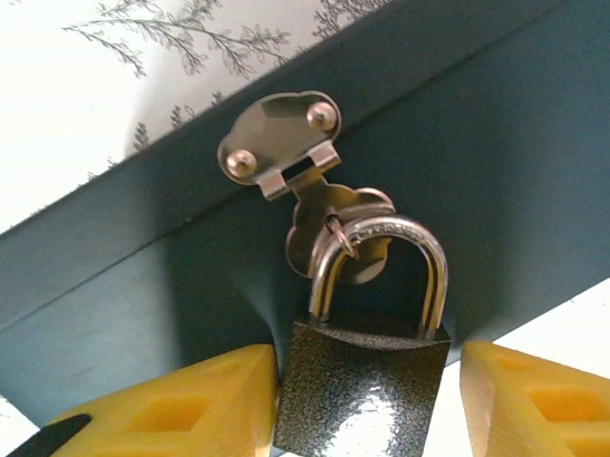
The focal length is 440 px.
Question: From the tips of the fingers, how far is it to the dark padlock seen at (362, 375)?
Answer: 0.5 inches

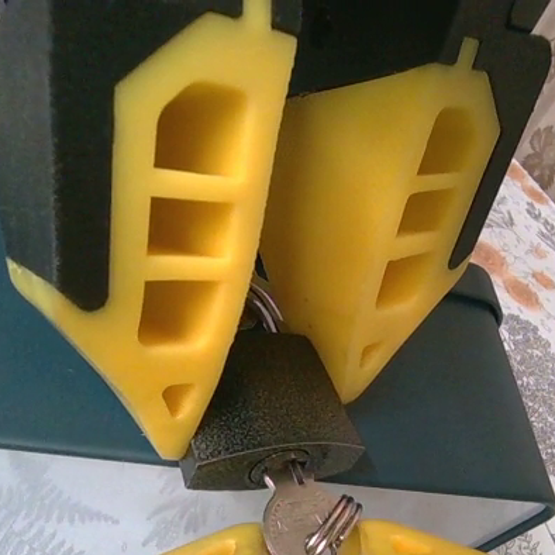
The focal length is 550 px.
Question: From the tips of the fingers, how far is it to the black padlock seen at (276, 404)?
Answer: 1.0 inches

